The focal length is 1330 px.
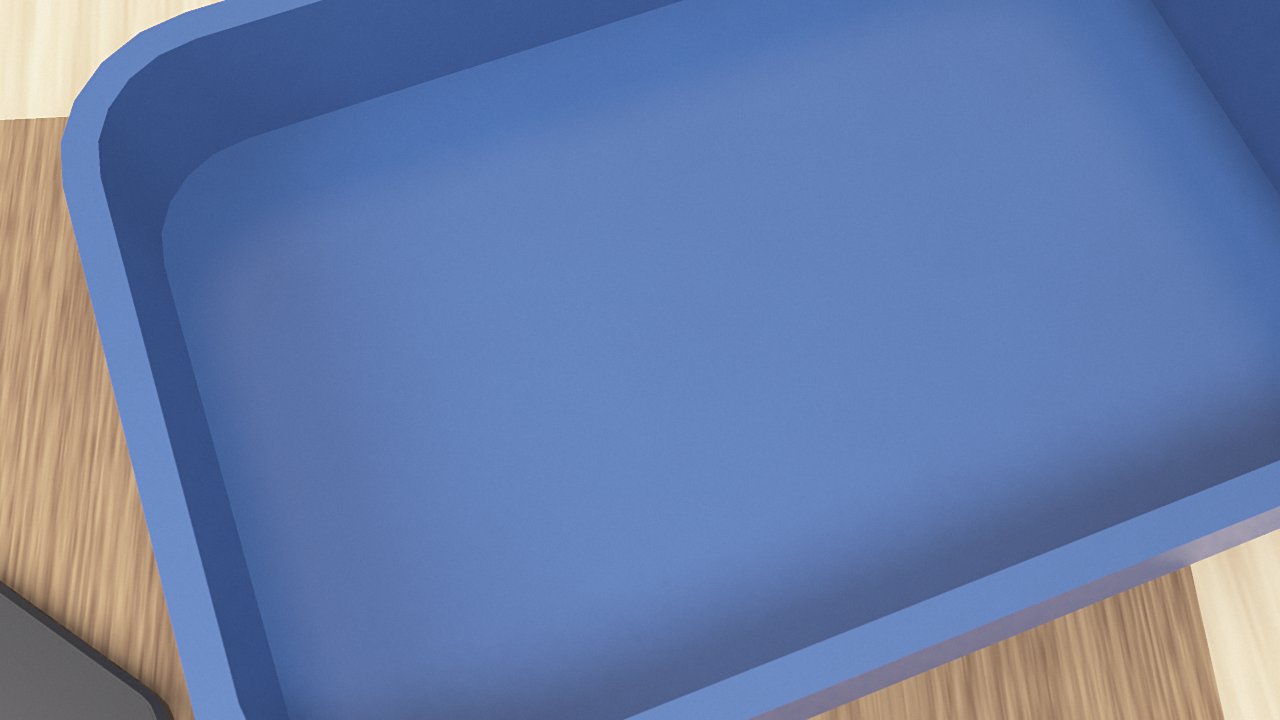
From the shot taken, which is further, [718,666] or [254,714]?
[718,666]

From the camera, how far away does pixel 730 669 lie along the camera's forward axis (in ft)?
0.88

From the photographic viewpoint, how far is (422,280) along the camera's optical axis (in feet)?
0.99

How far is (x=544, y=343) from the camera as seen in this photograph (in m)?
0.30

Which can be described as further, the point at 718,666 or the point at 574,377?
the point at 574,377

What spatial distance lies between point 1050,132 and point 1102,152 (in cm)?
1.3

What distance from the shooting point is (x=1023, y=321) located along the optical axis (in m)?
0.30

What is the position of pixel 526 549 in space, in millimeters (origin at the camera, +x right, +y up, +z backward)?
(-24, -40, -278)

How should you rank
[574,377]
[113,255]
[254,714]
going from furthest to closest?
[574,377], [113,255], [254,714]

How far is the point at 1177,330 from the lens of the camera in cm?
29.8

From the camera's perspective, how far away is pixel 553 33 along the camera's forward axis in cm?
32.6

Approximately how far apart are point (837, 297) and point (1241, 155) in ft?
0.34

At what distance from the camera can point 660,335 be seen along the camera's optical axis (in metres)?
0.30

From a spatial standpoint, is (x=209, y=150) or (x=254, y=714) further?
(x=209, y=150)

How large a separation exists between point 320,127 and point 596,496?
0.373 feet

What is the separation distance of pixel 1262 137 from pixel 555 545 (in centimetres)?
18.8

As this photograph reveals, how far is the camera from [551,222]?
1.012ft

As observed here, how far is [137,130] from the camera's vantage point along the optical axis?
11.32 inches

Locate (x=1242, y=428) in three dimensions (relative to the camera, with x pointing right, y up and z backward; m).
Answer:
(0.130, -0.015, -0.288)

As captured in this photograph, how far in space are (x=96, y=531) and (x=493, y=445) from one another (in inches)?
3.38

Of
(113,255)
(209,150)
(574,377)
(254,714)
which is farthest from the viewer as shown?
(209,150)

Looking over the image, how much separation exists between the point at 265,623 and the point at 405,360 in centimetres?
6.3

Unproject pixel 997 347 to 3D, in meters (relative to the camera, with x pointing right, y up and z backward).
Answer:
(0.079, 0.003, -0.296)
